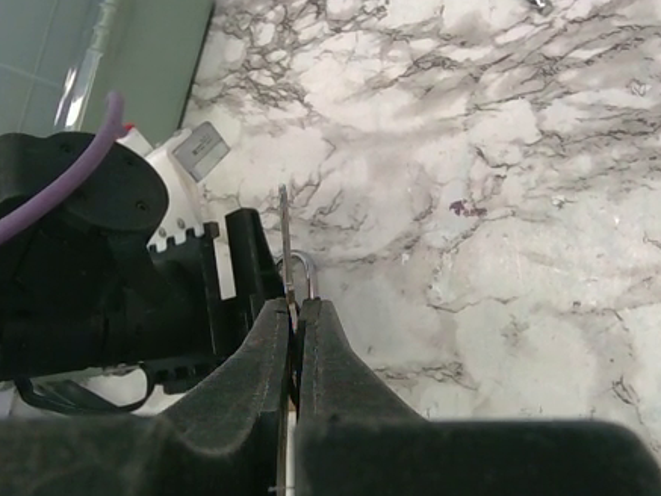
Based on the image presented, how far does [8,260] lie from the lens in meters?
0.23

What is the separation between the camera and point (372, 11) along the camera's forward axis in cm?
43.8

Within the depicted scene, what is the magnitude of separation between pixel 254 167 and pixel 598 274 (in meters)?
0.29

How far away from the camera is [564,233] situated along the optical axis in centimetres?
31.3

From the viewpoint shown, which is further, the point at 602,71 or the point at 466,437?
the point at 602,71

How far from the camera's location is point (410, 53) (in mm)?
406

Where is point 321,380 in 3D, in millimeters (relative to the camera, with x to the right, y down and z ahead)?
(-1, 20, 92)

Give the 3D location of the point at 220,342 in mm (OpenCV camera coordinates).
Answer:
(-61, 52, 327)

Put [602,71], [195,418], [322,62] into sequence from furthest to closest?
1. [322,62]
2. [602,71]
3. [195,418]

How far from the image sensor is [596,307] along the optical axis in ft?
0.97

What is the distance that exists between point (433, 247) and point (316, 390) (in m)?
0.29

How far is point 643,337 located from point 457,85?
18.7cm

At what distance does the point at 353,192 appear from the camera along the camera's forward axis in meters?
0.42

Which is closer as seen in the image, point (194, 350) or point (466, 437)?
point (466, 437)

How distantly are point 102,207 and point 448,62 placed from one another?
0.815 ft

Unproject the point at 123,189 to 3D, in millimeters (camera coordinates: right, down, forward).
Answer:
(-85, -24, 243)

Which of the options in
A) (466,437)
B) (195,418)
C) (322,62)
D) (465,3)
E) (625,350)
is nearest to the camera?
(466,437)

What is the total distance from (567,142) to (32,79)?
0.41 metres

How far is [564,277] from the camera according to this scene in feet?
1.01

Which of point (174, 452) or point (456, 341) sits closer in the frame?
point (174, 452)

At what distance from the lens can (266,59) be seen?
514mm

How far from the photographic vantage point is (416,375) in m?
0.36

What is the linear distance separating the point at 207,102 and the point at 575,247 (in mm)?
380
